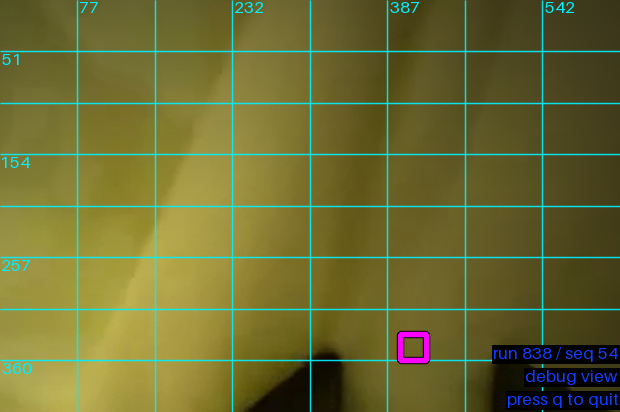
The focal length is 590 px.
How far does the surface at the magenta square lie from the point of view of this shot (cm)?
11.2 cm

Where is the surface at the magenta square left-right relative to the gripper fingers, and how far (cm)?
left by 0.2 cm

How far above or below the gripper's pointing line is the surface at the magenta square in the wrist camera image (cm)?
up by 0.7 cm

